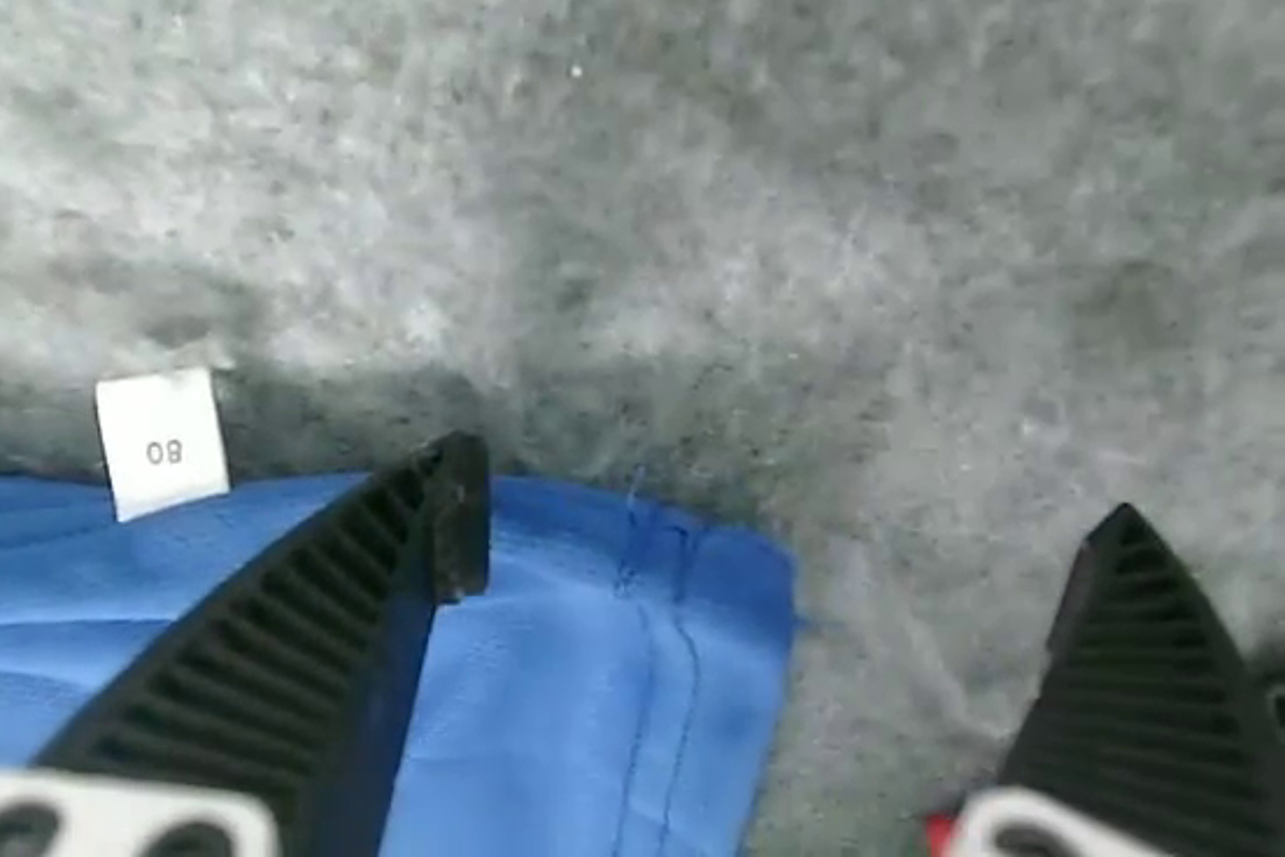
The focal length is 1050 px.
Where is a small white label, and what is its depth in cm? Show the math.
Location: (164, 445)
Edge pixels: (150, 377), (172, 505)
Size in pixels = sqrt((172 - 150)^2 + (505 - 377)^2) = 130 px
True size ≈ 1.7 cm
Depth = focal length * true size / size in pixels = 1050 * 1.7 / 130 = 13.7 cm
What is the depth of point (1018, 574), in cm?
14.6
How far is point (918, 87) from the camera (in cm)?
11.1
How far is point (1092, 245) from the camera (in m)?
0.120
